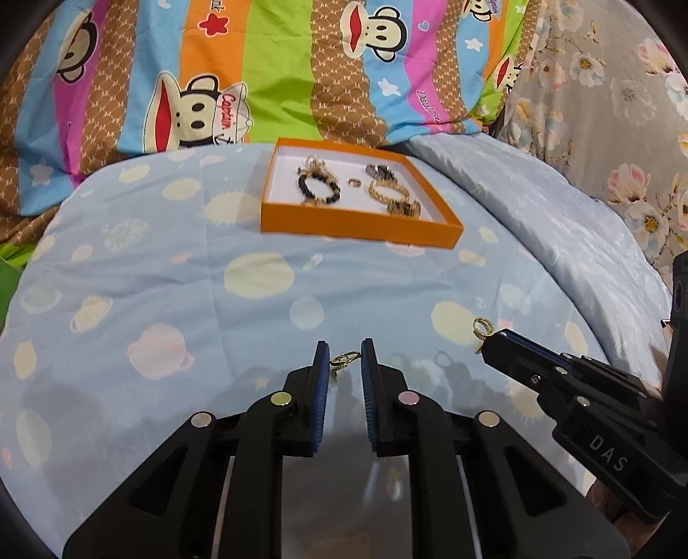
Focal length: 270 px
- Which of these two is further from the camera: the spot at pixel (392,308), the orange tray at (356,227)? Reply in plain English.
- Between the orange tray at (356,227) and the spot at pixel (392,308), the one that lies farther from the camera is the orange tray at (356,227).
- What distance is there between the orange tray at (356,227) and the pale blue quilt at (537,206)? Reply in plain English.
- The pale blue quilt at (537,206) lies at a distance from the orange tray at (356,227) of about 0.430 meters.
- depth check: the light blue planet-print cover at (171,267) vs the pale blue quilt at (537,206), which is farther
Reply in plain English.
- Between the light blue planet-print cover at (171,267) and the pale blue quilt at (537,206), the one lying at greater depth is the pale blue quilt.
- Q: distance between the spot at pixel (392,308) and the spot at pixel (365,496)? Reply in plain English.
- In the real scene, the spot at pixel (392,308) and the spot at pixel (365,496) are separated by 0.137 meters, point to point.
